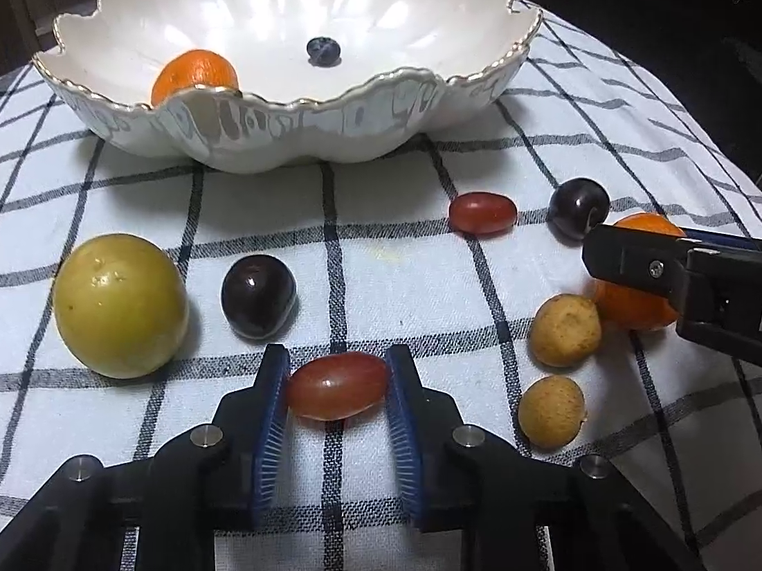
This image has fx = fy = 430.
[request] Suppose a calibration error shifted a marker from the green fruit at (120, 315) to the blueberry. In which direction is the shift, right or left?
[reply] right
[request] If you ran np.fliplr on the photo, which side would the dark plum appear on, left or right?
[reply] right
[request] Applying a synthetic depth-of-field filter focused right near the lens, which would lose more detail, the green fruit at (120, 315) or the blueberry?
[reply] the blueberry
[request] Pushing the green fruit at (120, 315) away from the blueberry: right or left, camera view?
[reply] left
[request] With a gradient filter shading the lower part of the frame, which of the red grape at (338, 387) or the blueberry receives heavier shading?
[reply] the red grape
